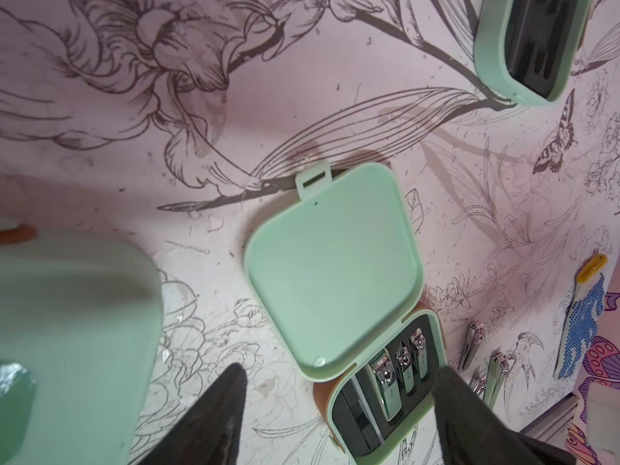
How far ahead along the tool axis is the lid from the TCP? Reply in plain English.
The forward distance from the fingertips along the gripper's pointing direction to the lid is 8.6 cm.
Report fingertip-to-dark green label range. Reply in plain English.
Distance from the claw tips to the dark green label is estimated at 10.9 cm.
What translation, sideways and vertical only, points the jaws at the mint-green case near (490, 35)? Reply in plain English.
The end effector points straight at the mint-green case near (490, 35) after shifting 9.9 cm right and 10.5 cm up.
In the left-right direction, how far is the lid from the fingers? Reply in plain English.
The off-center distance of the lid from the gripper centerline is 0.5 cm left.
What's the distance from my viewpoint to the mint-green case near (490, 35)? Reply in plain English.
Relative to the camera, the mint-green case near (490, 35) sits at a depth of 19.0 cm.
